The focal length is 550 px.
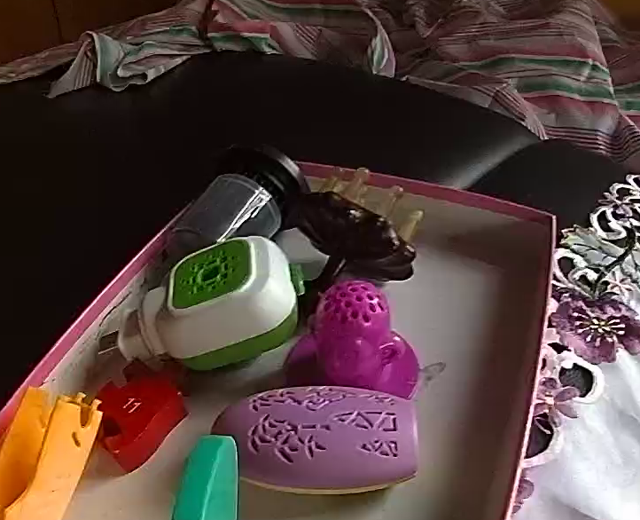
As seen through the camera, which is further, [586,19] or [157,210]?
[586,19]

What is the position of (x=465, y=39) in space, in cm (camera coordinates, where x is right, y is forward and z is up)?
(17.9, 64.3, 29.1)

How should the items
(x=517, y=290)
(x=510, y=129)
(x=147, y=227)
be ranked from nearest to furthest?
(x=517, y=290) < (x=147, y=227) < (x=510, y=129)

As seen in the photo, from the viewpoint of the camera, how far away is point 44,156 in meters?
0.463

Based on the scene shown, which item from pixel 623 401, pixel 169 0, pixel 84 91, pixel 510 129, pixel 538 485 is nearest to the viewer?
pixel 538 485

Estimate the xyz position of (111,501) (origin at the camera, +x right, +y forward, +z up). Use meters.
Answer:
(-0.082, 0.183, -0.089)

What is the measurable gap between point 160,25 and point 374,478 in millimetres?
710

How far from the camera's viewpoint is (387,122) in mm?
452

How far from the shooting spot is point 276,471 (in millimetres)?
168

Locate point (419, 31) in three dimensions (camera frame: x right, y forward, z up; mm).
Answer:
(132, 701, 322)

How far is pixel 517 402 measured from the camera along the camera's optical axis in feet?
0.658

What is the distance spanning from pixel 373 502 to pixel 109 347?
0.141 meters

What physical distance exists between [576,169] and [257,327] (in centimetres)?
30.3

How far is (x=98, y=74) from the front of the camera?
59.9cm

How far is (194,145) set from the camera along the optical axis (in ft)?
1.425

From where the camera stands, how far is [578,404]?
21.5 cm

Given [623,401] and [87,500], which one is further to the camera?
[623,401]

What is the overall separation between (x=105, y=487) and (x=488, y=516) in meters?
0.147

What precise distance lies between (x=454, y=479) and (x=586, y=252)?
0.599 feet

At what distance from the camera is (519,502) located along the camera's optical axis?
0.579 feet

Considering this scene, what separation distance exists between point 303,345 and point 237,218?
0.237 ft

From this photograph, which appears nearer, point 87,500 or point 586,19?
point 87,500

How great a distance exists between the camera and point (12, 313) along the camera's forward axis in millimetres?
288
